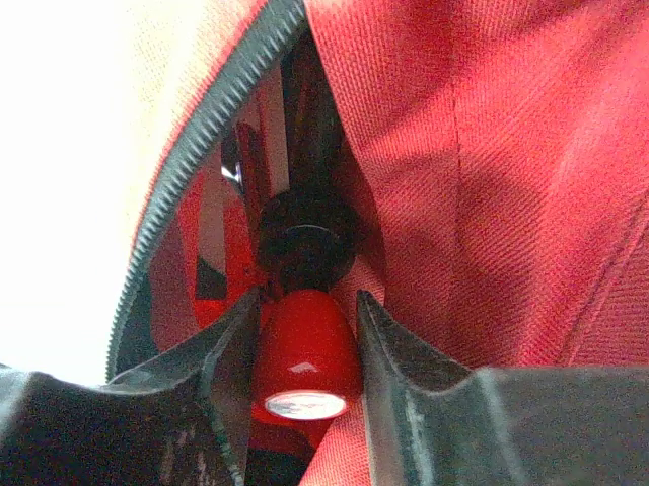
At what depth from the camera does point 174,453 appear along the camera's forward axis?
61 millimetres

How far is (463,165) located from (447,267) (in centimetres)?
3.1

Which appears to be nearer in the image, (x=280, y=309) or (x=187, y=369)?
(x=187, y=369)

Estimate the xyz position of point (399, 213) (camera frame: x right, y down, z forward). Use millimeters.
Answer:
(20, -9, 111)

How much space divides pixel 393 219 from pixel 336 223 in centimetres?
2.4

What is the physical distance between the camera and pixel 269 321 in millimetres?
123

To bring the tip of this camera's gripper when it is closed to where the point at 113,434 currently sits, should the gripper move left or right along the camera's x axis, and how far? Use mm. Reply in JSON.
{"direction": "left", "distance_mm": 20}

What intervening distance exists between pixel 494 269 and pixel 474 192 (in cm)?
2.2

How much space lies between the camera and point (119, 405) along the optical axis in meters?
0.045

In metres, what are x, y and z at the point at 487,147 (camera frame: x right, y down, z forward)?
(0.039, -0.024, 0.098)

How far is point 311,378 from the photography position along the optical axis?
4.11 inches

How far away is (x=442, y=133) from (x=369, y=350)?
0.057 meters

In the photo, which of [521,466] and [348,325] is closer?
[521,466]

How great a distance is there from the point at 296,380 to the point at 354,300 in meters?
0.049

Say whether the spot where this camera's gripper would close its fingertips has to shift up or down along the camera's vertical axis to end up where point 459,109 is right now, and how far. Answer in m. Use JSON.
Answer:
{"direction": "up", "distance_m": 0.053}

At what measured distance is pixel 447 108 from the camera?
9.8 cm

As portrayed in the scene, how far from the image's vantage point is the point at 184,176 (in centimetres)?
9.8

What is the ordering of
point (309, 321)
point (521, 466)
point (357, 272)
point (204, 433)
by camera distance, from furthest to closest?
point (357, 272) → point (309, 321) → point (204, 433) → point (521, 466)

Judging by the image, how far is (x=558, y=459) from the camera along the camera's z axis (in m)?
0.029

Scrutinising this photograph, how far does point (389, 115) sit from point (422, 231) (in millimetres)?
34

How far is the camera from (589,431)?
0.030m

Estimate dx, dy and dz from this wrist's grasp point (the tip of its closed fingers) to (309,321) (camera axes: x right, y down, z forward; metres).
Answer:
(0.001, 0.002, -0.036)

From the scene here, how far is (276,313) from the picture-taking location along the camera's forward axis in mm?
122

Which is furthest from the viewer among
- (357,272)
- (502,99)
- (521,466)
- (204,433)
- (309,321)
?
(357,272)

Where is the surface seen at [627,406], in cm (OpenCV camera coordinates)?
(2.4, 1.3, 3.1)

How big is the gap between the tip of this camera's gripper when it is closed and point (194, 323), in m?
0.049
